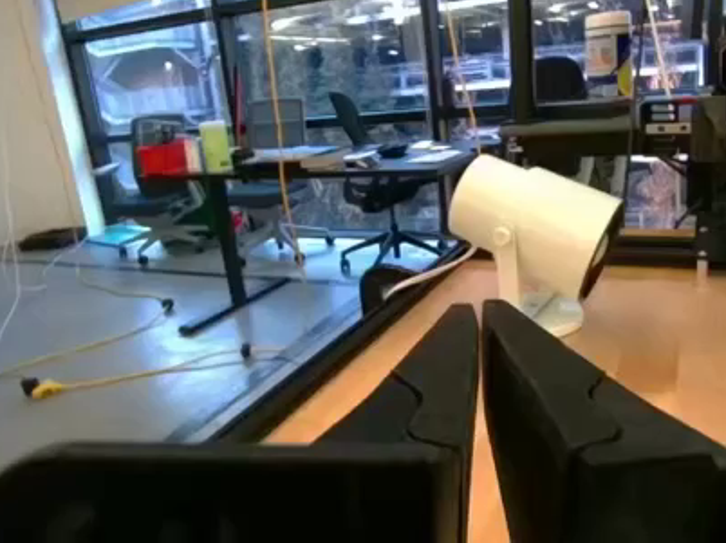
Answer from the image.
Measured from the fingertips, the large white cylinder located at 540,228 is 44cm away.
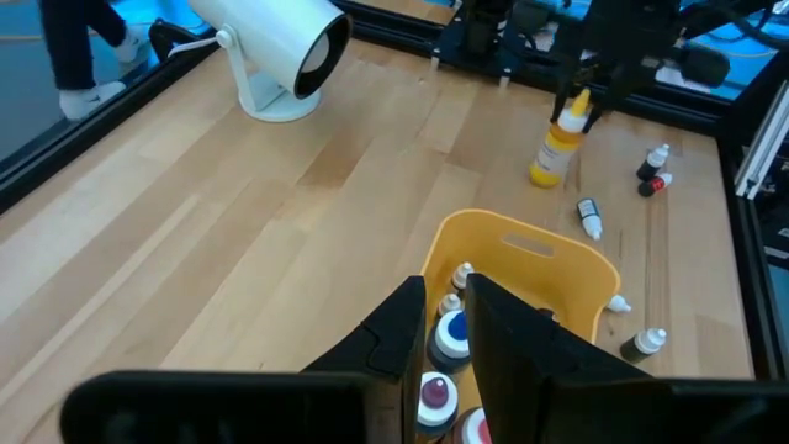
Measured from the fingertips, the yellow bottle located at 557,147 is 36cm away.
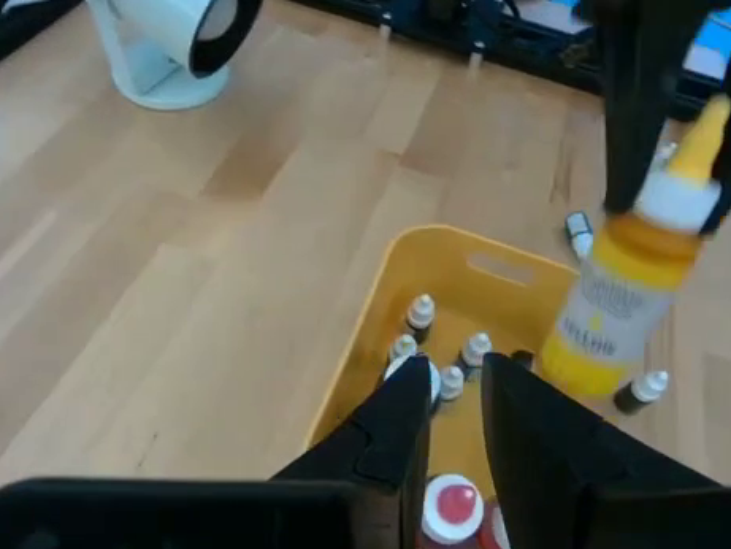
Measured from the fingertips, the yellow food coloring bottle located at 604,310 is 12cm away.
